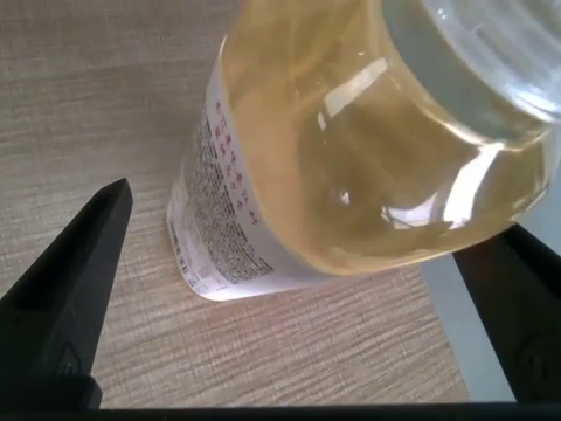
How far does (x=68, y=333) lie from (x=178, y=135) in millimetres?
154

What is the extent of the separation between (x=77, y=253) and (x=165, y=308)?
0.109 m

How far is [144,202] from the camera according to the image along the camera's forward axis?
199mm

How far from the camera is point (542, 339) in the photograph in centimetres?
8.6

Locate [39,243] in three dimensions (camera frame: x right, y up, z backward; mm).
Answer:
(-113, -16, -168)

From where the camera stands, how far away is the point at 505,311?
0.318 feet

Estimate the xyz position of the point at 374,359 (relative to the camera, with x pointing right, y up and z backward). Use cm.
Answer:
(5.4, -8.7, -22.6)

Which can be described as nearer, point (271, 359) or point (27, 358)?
point (27, 358)

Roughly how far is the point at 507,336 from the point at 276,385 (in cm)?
13.5

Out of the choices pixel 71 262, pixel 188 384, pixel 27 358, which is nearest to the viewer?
pixel 27 358

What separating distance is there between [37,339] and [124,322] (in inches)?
4.78

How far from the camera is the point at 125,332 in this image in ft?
0.593

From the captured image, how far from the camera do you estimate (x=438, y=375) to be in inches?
9.37

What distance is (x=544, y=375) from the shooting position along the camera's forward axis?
0.277 feet

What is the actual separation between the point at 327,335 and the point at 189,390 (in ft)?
0.269

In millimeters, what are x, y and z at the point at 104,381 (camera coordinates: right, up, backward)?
(-82, -80, -171)

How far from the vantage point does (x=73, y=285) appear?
0.082m

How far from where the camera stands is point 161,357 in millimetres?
184

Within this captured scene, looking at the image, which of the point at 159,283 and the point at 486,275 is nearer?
the point at 486,275

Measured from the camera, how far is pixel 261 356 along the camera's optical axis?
0.202 meters

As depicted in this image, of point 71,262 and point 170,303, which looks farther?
point 170,303

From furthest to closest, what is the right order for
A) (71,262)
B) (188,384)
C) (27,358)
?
(188,384) → (71,262) → (27,358)

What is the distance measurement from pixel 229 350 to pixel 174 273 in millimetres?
49
